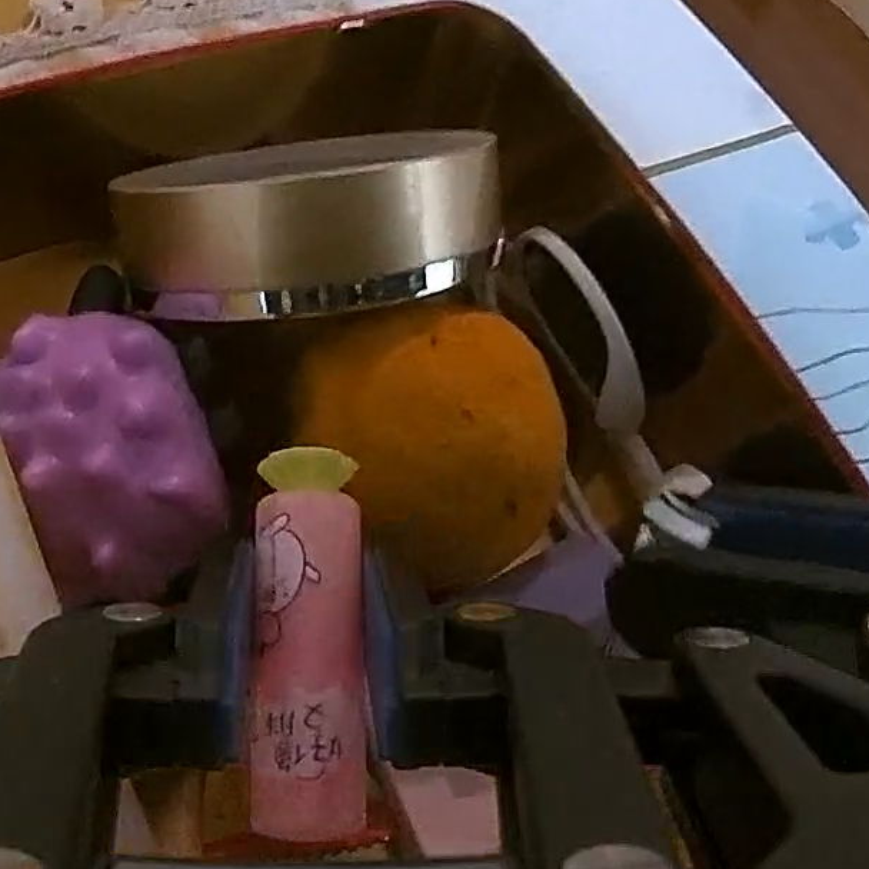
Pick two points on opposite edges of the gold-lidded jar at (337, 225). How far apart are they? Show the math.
Real size ≈ 7.0 cm
Endpoints: (118, 255), (499, 204)
Size in pixels = √((499 − 118)² + (255 − 204)²) = 384 px
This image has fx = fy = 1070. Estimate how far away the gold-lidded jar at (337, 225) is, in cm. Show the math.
Depth = focal length × real size / size in pixels = 1070 × 7.0 / 384 = 19.5 cm
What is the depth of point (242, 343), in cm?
18.4
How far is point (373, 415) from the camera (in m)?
0.176
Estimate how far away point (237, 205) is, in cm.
17.8
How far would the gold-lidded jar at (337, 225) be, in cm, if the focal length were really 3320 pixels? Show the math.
Depth = focal length × real size / size in pixels = 3320 × 7.0 / 384 = 60.5 cm
